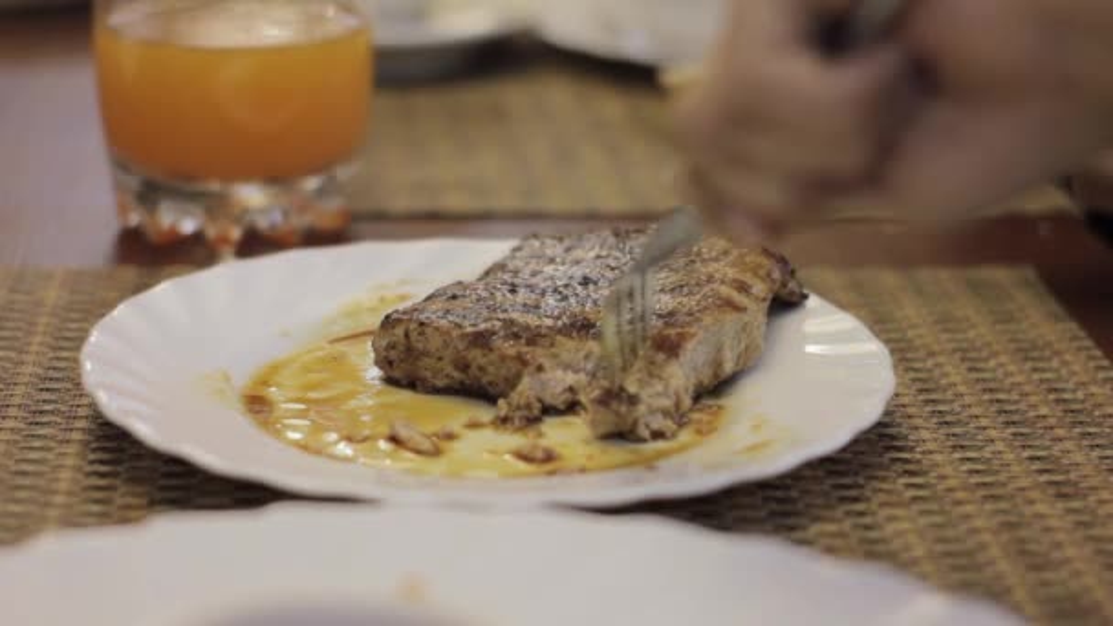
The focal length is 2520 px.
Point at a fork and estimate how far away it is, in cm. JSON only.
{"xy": [641, 290], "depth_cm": 74.3}
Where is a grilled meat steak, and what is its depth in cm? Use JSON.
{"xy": [561, 332], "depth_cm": 75.0}
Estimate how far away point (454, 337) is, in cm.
75.5
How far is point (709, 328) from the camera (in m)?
0.747
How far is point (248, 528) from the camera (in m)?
0.603
